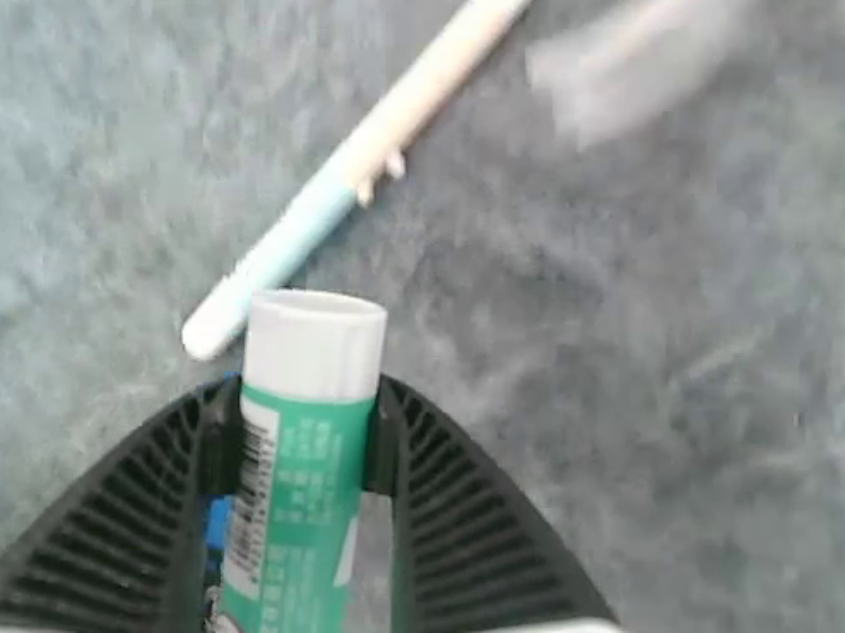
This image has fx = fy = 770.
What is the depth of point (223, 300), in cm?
21.6
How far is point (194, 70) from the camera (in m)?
0.240
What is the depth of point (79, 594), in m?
0.084
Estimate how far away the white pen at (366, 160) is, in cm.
22.4
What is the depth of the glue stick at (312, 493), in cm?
12.2
